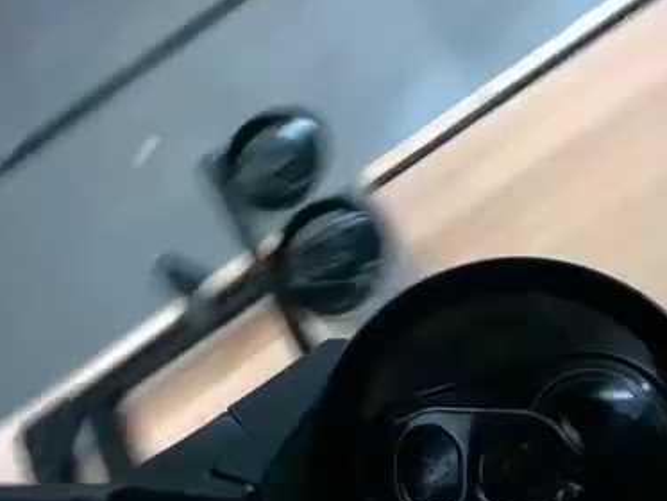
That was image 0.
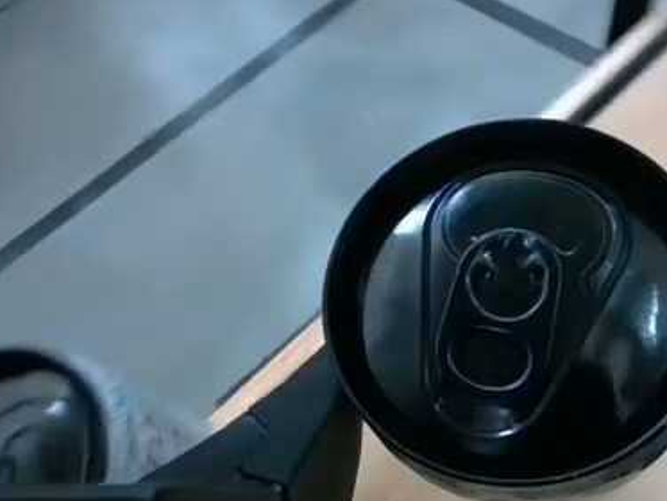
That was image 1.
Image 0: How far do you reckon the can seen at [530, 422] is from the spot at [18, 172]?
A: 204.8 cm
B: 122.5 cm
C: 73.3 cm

A

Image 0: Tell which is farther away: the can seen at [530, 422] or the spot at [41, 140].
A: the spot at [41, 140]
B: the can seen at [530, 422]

A

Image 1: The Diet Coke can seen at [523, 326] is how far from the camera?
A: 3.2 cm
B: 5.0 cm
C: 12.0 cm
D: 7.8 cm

D

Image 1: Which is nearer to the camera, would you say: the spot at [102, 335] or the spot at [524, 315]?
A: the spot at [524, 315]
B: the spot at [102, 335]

A

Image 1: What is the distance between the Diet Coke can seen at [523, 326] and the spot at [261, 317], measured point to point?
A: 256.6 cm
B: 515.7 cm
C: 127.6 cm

C

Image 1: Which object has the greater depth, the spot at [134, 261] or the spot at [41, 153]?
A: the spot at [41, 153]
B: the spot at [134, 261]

A

